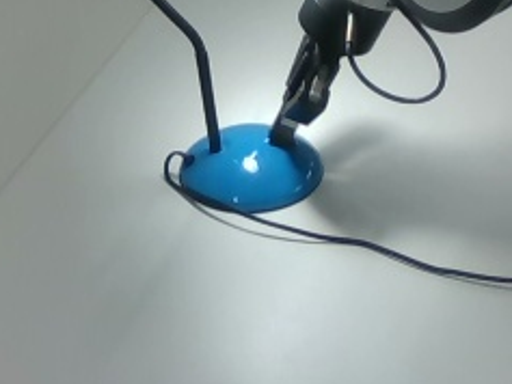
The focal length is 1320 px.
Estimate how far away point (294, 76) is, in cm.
119.9
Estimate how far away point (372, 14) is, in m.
1.14
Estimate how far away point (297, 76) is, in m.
1.20
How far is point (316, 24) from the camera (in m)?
1.15
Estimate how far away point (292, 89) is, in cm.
120.9
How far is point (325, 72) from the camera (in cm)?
116.9
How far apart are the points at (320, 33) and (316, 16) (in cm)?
1.5
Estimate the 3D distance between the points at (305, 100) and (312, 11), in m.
0.08
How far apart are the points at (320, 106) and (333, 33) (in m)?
0.07
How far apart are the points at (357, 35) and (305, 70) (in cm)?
6.4
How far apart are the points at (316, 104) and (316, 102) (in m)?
0.002
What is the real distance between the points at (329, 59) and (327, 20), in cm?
3.7
